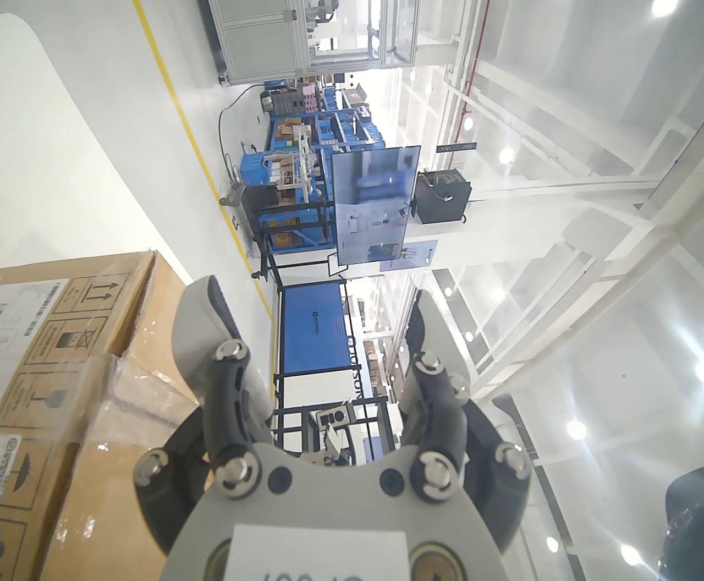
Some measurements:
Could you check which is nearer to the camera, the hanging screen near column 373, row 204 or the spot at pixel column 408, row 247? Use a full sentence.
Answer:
Comparing how far the hanging screen near column 373, row 204 and the spot at pixel column 408, row 247 are from the camera, the nearer is the hanging screen near column 373, row 204.
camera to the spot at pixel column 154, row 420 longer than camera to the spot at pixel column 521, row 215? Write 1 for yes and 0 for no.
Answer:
0
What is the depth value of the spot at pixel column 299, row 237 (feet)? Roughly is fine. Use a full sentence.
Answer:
The spot at pixel column 299, row 237 has a depth from the camera of 12 feet.
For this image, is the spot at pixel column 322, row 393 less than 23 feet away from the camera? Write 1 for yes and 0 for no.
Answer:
1
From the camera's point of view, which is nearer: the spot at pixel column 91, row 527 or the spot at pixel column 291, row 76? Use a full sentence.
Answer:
Checking the spot at pixel column 91, row 527 against the spot at pixel column 291, row 76, the one with less depth is the spot at pixel column 91, row 527.
